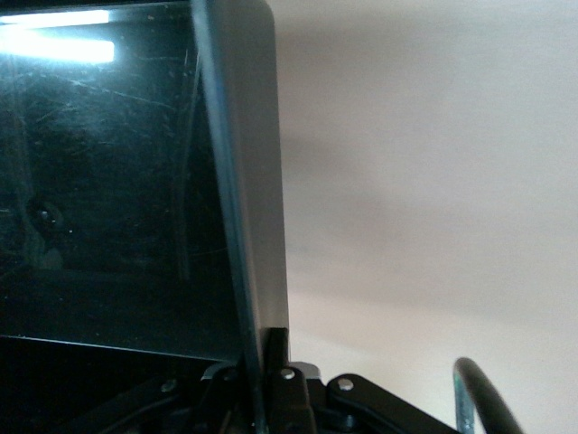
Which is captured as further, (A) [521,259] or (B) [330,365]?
(B) [330,365]

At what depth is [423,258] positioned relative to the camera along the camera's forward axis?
1.108ft

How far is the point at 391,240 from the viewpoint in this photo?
1.106ft

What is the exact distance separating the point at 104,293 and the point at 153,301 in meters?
0.04

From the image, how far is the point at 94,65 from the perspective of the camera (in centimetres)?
17.2

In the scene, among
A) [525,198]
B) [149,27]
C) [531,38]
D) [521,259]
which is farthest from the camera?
[521,259]

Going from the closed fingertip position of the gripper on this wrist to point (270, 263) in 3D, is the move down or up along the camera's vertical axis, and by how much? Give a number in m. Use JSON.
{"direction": "up", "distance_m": 0.041}

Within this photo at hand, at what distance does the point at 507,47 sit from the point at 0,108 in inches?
12.28

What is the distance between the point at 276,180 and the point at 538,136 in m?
0.21

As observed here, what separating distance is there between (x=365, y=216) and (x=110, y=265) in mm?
218

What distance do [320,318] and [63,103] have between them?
338 millimetres

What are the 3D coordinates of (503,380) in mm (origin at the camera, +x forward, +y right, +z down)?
(390, 239, 182)

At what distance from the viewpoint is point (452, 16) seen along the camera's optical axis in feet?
0.76

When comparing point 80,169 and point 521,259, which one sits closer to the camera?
point 80,169

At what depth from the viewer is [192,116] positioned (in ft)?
0.58

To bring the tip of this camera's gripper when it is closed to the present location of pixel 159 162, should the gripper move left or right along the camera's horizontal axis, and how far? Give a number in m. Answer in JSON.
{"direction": "left", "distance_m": 0.061}

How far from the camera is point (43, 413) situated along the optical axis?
216 mm

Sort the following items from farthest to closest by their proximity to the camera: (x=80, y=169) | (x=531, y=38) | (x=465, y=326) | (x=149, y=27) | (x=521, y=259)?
(x=465, y=326) → (x=521, y=259) → (x=531, y=38) → (x=80, y=169) → (x=149, y=27)

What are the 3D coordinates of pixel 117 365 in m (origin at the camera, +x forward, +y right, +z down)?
(0.239, -0.120, 0.102)

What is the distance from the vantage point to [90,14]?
163 millimetres

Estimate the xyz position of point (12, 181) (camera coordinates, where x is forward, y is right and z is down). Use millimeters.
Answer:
(211, -170, -23)

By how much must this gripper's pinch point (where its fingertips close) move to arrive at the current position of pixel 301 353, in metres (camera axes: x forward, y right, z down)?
(0.301, 0.024, 0.120)

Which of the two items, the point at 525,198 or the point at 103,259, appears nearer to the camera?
the point at 103,259

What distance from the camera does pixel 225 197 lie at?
0.320 feet

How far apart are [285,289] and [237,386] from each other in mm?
81

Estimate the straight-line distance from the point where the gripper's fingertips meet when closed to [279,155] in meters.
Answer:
0.09

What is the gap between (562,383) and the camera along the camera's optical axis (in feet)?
1.21
